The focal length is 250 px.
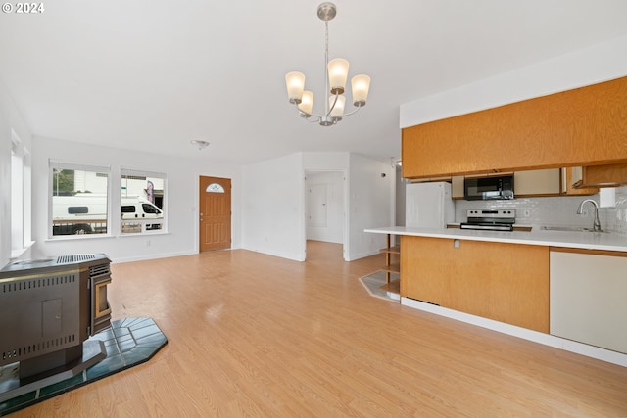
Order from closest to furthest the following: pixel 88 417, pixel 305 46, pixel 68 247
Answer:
1. pixel 88 417
2. pixel 305 46
3. pixel 68 247

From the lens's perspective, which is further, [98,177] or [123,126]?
[98,177]

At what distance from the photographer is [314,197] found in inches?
363

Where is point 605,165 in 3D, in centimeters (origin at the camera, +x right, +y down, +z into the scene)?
(271, -40, 228)

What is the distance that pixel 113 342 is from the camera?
221 centimetres

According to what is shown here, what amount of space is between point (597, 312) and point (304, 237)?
14.8ft

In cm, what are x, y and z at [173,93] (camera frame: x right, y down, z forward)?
(-160, -132, 282)

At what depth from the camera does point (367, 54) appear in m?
2.12

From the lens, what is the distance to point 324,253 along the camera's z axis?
6691mm

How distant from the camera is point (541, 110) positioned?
2312mm

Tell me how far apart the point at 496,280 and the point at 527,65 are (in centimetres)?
209

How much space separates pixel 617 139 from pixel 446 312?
2140 mm

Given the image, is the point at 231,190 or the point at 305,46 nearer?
the point at 305,46

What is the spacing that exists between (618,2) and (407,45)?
1291 millimetres

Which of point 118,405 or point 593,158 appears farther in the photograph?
point 593,158

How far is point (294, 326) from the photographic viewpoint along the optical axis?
8.32 ft

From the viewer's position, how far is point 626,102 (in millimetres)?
1975

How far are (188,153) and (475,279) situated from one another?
6005 millimetres

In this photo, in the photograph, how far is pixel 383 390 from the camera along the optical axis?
1650 mm

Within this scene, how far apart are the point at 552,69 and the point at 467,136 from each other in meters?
0.81

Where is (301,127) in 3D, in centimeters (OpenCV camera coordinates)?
(-20, -131, 397)

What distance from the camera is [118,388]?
5.51 ft

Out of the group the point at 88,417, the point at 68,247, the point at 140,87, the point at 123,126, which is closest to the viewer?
the point at 88,417
